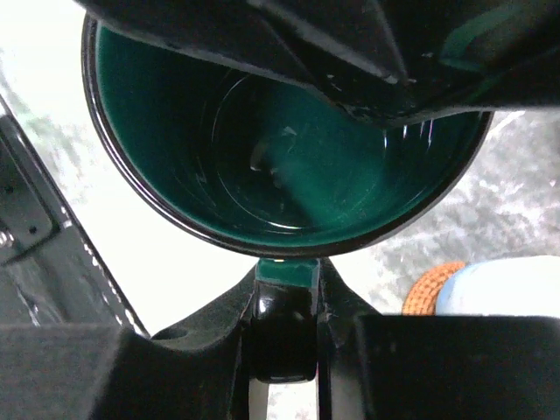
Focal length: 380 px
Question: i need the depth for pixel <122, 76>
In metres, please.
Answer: It's roughly 0.096 metres from the lens.

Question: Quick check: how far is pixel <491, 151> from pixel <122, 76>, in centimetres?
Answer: About 32.9 centimetres apart.

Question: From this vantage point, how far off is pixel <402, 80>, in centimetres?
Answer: Maybe 6.3 centimetres.

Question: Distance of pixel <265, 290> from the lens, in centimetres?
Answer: Its depth is about 9.3 centimetres.

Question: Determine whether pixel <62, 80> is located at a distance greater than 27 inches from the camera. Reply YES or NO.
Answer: NO.

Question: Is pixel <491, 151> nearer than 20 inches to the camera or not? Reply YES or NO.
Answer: YES.

